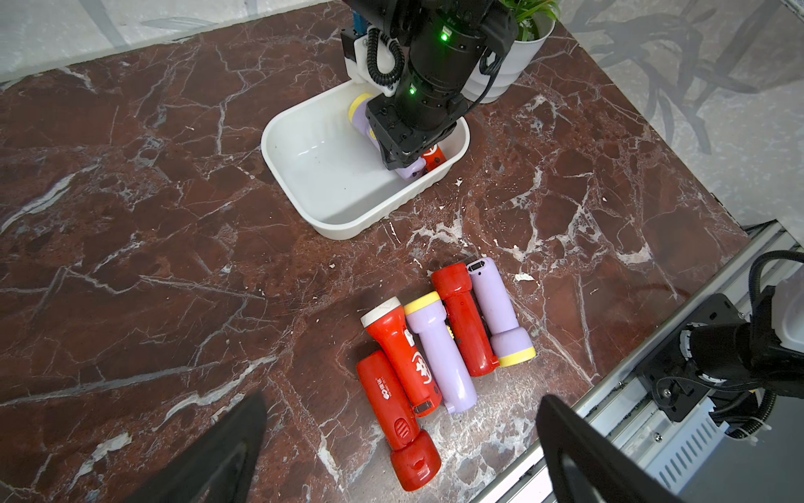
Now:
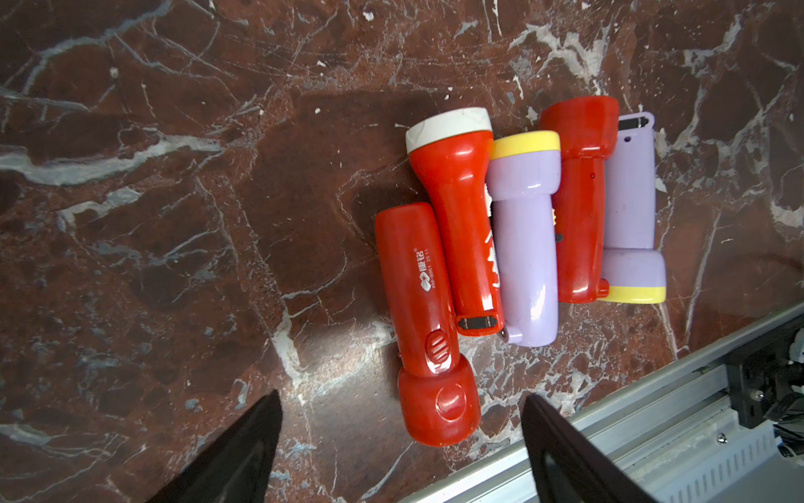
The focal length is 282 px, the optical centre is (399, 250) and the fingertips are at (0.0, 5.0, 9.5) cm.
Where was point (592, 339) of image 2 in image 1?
[519, 391]
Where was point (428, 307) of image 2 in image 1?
[390, 407]
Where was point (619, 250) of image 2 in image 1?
[497, 335]
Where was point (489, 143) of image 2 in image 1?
[401, 311]
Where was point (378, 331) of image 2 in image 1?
[376, 430]
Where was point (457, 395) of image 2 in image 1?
[419, 453]
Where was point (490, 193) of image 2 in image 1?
[411, 332]
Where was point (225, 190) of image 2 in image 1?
[281, 378]
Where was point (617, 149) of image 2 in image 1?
[476, 281]
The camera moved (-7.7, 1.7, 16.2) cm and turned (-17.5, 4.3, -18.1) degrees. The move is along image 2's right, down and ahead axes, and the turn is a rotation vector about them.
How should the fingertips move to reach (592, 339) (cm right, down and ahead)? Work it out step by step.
Same point in image 1: (519, 391)
Lens distortion: small
Without the rotation = (519, 391) rotated by (17.5, -4.3, 18.1) degrees = (453, 317)
Shift in x = 453 - 592 = -139 px
Pixels from centre = 453 - 399 = 54 px
Depth = (focal length * move right - pixels from centre * move ahead) / shift = (282 * (-7.7) - 54 * 16.2) / (-139) = (-2171.4 - 874.8) / (-139) = -3046.2 / (-139) = 21.9 cm
Right of the camera ~ 15.0 cm
Down from the camera ~ 6.5 cm
From the fingertips = (right, down, depth) - fingertips = (15.0, 6.5, 21.9) - (0.0, 5.0, 9.5) = (15.0, 1.5, 12.4) cm
Would the fingertips close on that exact spot? no
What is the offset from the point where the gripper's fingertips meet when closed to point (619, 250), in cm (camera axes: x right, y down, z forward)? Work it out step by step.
Same point in image 1: (497, 335)
Lens distortion: small
Without the rotation = (497, 335) rotated by (17.5, -4.3, 18.1) degrees = (454, 268)
Shift in x = 454 - 619 = -165 px
Pixels from centre = 454 - 399 = 55 px
Depth = (focal length * move right - pixels from centre * move ahead) / shift = (282 * (-7.7) - 55 * 16.2) / (-165) = (-2171.4 - 891) / (-165) = -3062.4 / (-165) = 18.6 cm
Right of the camera = (x - centre x) * depth / focal length = (619 - 399) * 18.6 / 282 = 14.5 cm
Down from the camera = (y - centre y) * depth / focal length = (250 - 250) * 18.6 / 282 = 0.0 cm
From the fingertips = (right, down, depth) - fingertips = (14.5, 0.0, 18.6) - (0.0, 5.0, 9.5) = (14.5, -5.0, 9.1) cm
Would the fingertips close on that exact spot? no
